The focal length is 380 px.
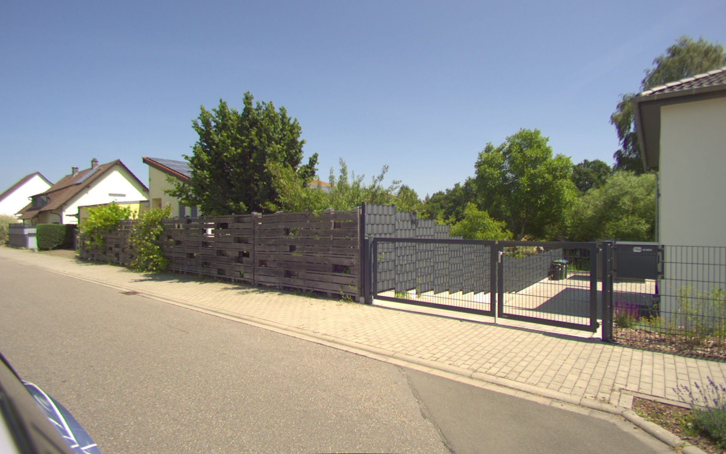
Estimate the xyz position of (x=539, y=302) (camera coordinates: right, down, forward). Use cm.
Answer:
(757, 313, 1573)

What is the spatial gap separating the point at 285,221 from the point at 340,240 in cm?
180

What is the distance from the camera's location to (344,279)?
788 centimetres

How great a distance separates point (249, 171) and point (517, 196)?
87.5ft

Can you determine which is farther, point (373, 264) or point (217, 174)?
point (217, 174)

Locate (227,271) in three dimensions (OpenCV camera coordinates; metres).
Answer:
(-3.64, 1.25, 10.62)

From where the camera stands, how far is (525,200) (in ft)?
103

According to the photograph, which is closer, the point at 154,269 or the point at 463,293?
the point at 463,293

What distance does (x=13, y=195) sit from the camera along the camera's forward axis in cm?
6922

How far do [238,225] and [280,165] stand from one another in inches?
80.0

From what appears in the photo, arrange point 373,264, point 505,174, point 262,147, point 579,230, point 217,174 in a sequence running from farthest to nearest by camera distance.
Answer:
point 505,174, point 579,230, point 217,174, point 262,147, point 373,264

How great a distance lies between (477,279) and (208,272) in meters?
8.54

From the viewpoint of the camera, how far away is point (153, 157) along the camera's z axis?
2363cm

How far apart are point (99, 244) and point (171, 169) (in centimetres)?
585

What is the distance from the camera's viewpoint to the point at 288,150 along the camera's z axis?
34.7ft

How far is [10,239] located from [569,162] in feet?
154

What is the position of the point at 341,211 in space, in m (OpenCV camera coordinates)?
(-0.39, -0.33, 9.00)

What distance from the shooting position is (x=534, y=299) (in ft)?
53.7

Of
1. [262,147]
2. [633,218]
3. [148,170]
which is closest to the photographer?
[262,147]

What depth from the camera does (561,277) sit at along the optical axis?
22.0 m

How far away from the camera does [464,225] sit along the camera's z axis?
88.7 ft

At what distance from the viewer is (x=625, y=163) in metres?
37.3

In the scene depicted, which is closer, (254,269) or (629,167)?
(254,269)
